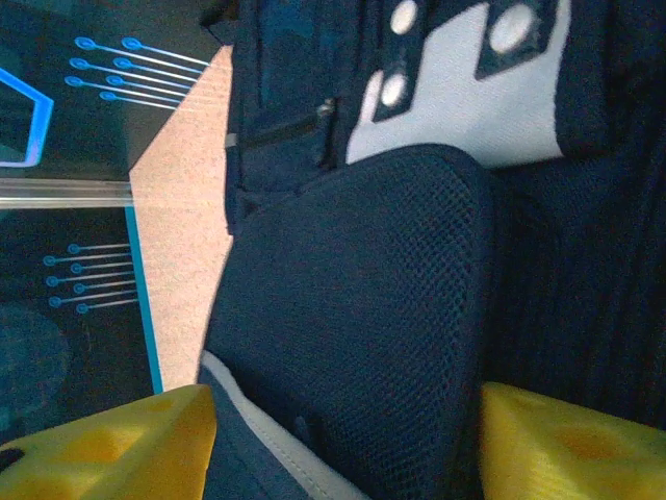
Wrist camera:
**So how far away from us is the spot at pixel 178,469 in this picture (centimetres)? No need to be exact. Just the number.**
7

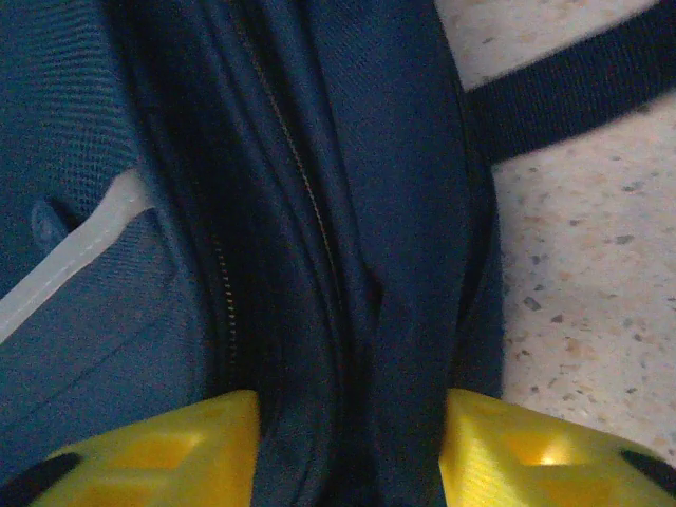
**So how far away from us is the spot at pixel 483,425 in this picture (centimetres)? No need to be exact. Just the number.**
7

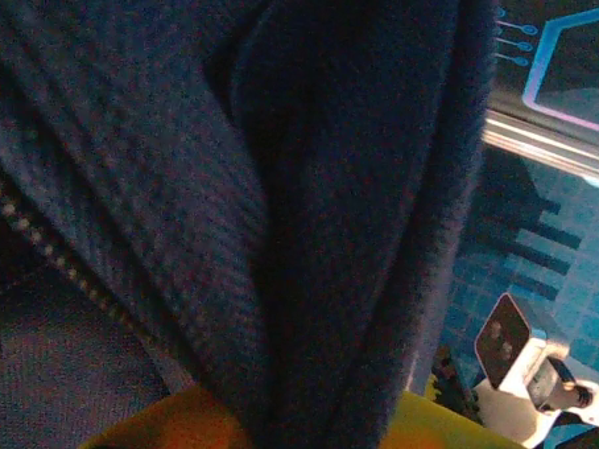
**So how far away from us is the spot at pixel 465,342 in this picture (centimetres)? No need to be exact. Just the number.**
80

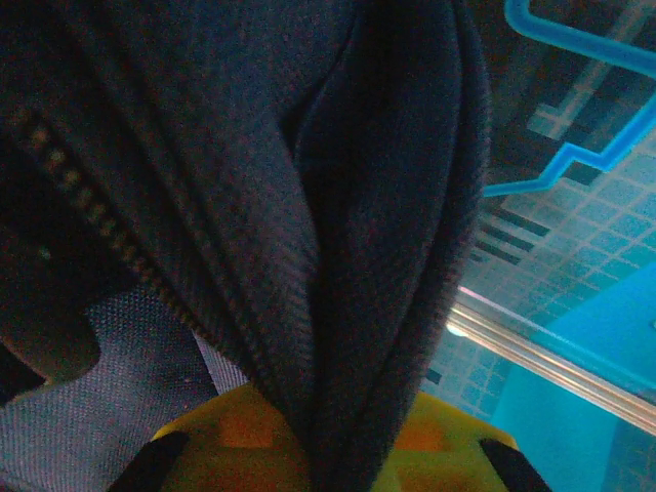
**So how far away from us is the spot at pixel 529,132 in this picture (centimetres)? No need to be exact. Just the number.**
40

